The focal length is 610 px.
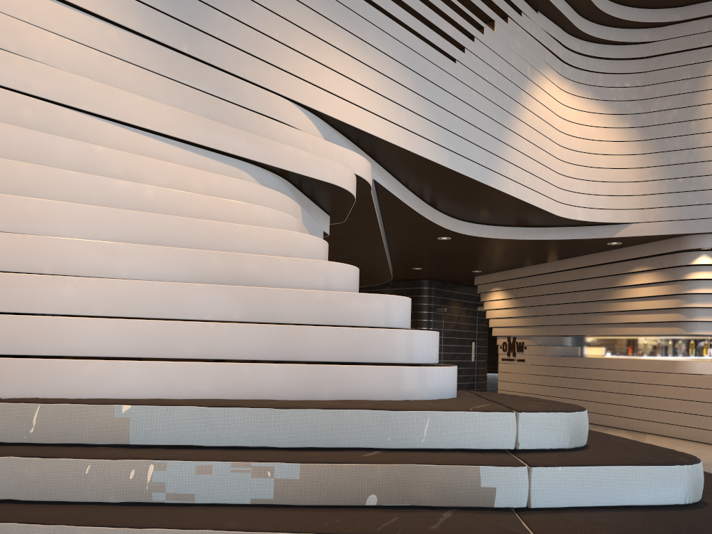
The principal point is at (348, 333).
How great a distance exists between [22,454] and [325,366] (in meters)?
1.26

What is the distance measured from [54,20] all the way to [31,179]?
895 mm

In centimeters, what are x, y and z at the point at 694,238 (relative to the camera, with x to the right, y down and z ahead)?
(442, -122, 784)

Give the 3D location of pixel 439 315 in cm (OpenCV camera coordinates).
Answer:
(204, -40, 1378)

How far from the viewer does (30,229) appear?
2.78 metres

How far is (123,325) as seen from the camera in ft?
8.90

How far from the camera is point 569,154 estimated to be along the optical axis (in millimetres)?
7892

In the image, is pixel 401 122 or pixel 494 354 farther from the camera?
pixel 494 354

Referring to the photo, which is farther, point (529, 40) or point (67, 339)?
point (529, 40)

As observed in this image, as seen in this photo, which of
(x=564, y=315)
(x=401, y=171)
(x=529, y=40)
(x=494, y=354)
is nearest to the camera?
(x=401, y=171)

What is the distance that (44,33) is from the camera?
3.05 meters

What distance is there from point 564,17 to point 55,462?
7.70m

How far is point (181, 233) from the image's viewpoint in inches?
122

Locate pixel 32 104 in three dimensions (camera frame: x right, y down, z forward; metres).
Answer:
(-1.55, -1.12, 3.00)

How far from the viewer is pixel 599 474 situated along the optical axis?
239cm

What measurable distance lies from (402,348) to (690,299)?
673 cm

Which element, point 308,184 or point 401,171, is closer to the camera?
point 308,184

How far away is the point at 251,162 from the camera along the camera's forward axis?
13.2 ft

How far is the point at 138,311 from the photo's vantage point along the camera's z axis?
9.12 ft

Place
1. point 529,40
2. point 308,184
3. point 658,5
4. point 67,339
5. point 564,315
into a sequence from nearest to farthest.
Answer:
point 67,339, point 308,184, point 529,40, point 658,5, point 564,315

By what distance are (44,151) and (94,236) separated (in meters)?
0.51

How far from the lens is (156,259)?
2921 millimetres

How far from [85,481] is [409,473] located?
3.90ft
